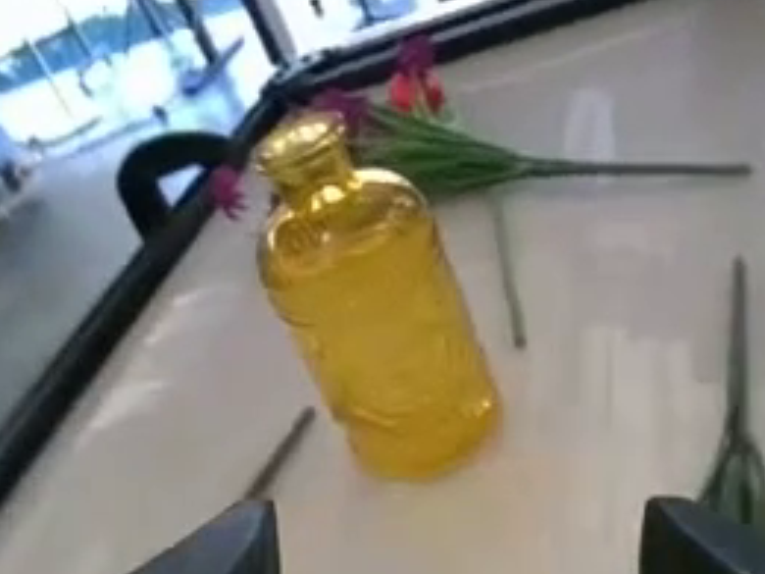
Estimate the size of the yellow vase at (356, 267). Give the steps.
Actual size ≈ 13.6 cm
Edge pixels: (285, 125), (455, 465)
Apparent size = √((455 − 285)² + (465 − 125)²) = 380 px
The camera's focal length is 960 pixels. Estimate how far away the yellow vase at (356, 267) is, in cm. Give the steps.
Distance from the camera = focal length × actual size / apparent size = 960 × 13.6 / 380 = 34.4 cm
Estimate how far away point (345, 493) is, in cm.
37.2
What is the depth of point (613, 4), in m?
0.686
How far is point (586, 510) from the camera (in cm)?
31.4
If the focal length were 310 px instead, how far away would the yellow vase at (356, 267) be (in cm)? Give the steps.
Distance from the camera = focal length × actual size / apparent size = 310 × 13.6 / 380 = 11.1 cm
